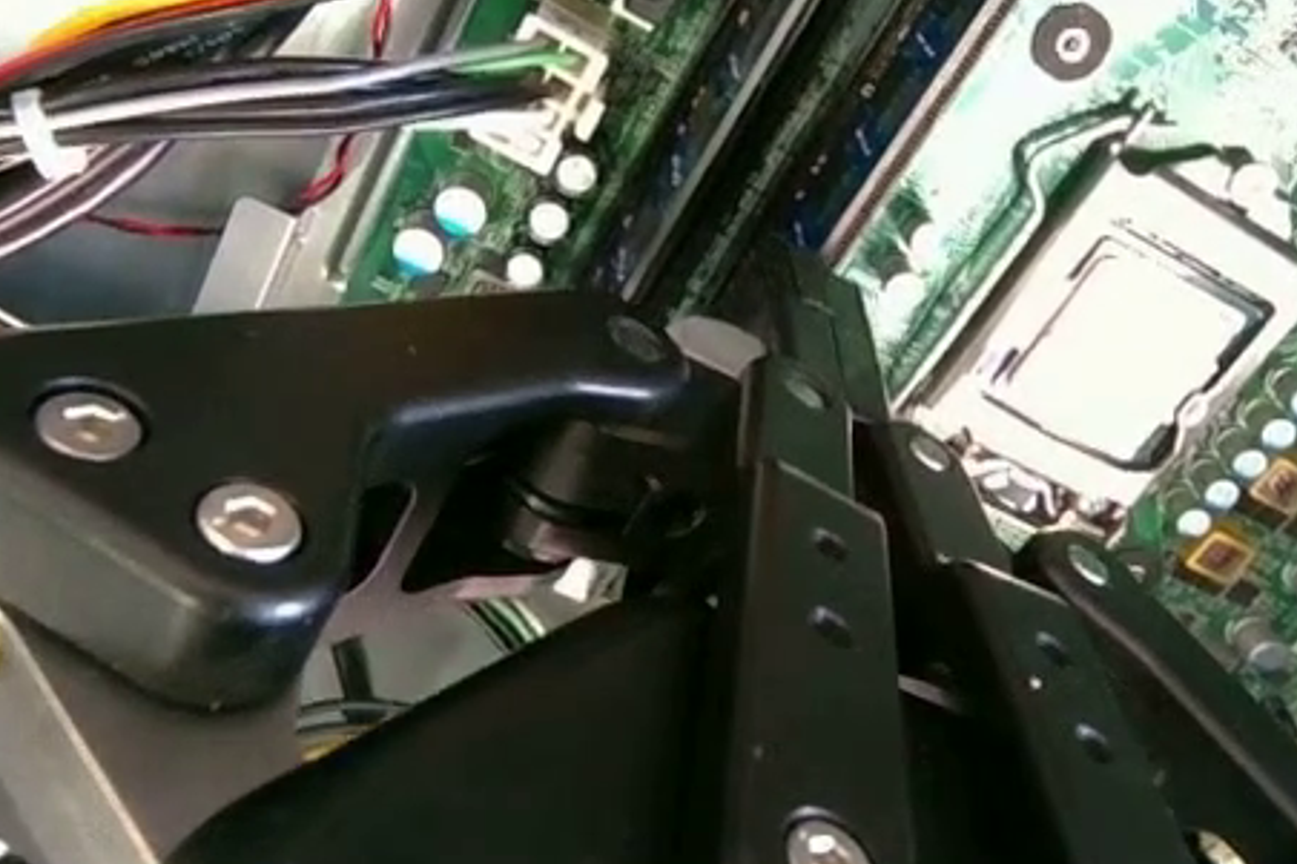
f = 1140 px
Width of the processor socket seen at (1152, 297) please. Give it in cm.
5.5
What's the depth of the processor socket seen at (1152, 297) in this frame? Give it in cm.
18.5
